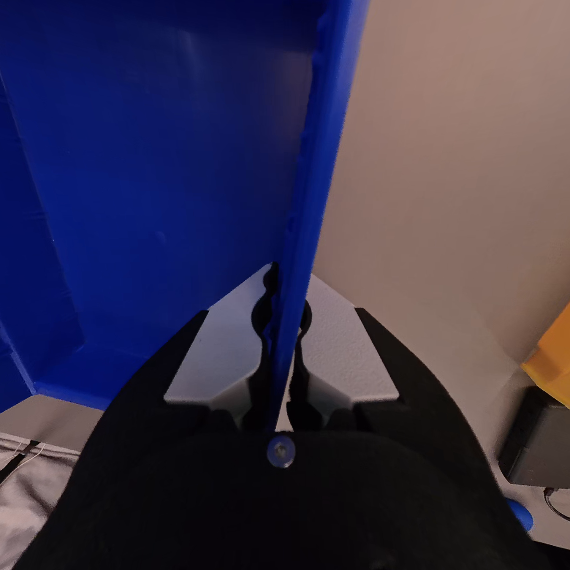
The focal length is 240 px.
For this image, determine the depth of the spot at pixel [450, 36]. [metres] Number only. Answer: 0.108
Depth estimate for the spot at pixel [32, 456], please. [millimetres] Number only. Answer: 413
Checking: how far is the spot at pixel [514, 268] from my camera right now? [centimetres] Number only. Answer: 14.9
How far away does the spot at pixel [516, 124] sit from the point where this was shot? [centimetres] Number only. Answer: 11.9
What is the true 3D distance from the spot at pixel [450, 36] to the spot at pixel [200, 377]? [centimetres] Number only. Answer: 17.6
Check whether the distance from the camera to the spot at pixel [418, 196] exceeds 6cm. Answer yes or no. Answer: yes
